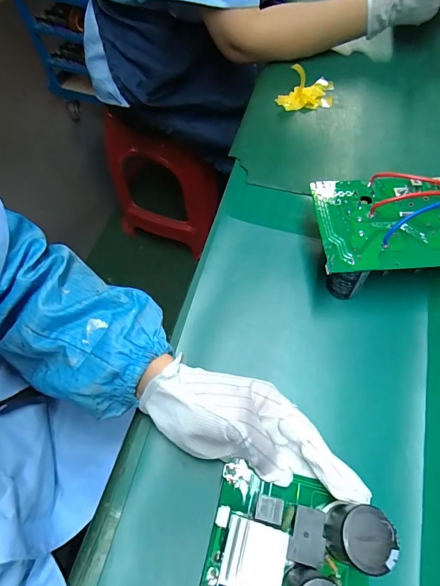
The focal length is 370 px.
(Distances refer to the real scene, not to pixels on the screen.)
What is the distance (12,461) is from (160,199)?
1.207 meters

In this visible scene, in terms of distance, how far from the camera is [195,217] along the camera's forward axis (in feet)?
3.427

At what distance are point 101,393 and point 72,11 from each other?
1.401m

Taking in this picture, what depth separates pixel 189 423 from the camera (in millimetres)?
272

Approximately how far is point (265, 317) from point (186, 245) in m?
0.822

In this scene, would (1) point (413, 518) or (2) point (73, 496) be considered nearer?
(1) point (413, 518)

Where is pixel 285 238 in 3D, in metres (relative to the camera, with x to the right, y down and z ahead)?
(0.072, -0.060, 0.404)

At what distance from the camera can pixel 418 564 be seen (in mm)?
282

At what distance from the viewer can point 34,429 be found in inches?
15.40

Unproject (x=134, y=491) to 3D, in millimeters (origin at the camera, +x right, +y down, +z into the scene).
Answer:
(-66, 153, 308)

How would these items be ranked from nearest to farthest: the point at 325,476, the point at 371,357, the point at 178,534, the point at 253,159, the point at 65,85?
the point at 325,476
the point at 178,534
the point at 371,357
the point at 253,159
the point at 65,85

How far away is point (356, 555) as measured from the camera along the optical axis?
22.5 cm

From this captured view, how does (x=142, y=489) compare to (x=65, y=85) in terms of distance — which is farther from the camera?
(x=65, y=85)

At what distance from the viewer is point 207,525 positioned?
11.93 inches

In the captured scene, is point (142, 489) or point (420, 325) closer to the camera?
point (142, 489)

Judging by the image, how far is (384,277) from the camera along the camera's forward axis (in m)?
0.379

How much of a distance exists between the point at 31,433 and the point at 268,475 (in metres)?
0.242

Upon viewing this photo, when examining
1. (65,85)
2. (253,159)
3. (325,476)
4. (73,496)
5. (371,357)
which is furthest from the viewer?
(65,85)

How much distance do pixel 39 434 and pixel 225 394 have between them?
0.225 meters

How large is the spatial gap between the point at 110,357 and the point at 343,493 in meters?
0.192

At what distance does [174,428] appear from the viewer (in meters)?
0.284

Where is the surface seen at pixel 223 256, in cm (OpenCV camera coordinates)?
(0.4, -4.0, 39.5)

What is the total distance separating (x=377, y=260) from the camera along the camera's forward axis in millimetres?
325
